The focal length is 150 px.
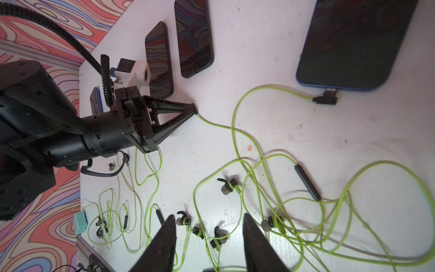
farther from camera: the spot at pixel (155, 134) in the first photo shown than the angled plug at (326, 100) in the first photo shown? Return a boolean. true
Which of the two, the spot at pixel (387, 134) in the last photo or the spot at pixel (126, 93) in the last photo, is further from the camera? the spot at pixel (126, 93) in the last photo
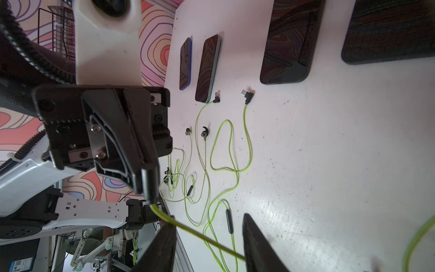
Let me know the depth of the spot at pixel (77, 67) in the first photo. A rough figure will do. 74 centimeters
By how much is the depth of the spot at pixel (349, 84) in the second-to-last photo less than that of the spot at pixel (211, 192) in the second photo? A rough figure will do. 20 centimeters
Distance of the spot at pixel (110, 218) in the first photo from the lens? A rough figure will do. 47 centimeters
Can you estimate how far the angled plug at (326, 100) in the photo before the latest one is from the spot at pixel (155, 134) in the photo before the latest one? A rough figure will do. 21 centimeters
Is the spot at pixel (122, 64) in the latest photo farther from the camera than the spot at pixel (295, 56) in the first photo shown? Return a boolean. false
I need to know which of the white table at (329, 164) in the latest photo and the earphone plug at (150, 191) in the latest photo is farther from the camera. the white table
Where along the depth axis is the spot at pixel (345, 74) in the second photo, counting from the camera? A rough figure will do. 16 centimeters
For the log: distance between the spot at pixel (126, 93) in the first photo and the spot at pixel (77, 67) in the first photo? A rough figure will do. 79 centimeters
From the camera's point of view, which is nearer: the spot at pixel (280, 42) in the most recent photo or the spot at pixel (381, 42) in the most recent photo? the spot at pixel (381, 42) in the most recent photo
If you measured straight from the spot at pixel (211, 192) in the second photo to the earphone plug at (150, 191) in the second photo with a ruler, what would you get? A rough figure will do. 27 centimeters
